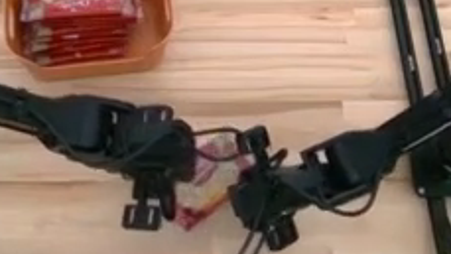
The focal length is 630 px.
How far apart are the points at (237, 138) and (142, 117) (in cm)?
14.3
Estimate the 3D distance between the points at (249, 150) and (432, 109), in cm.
28.0
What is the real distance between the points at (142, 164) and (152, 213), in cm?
10.6
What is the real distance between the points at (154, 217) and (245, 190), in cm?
13.2
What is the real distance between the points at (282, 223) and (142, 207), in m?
0.215
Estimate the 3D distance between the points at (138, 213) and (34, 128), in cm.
22.5
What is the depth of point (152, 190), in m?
0.889
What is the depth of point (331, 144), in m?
0.812
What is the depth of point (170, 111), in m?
0.919
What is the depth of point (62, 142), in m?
0.734
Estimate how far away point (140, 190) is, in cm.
88.9
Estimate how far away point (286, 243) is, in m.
0.923
